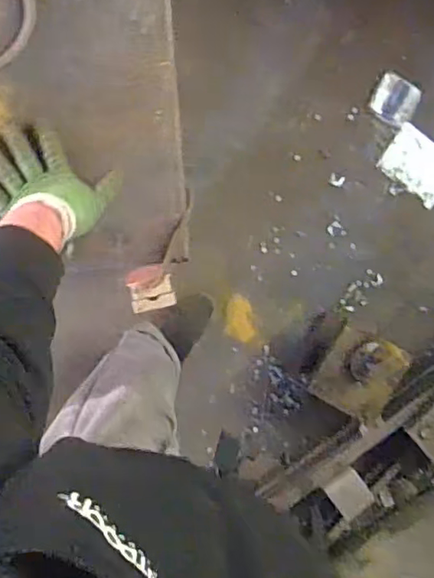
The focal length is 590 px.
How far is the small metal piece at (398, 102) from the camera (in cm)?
152.1
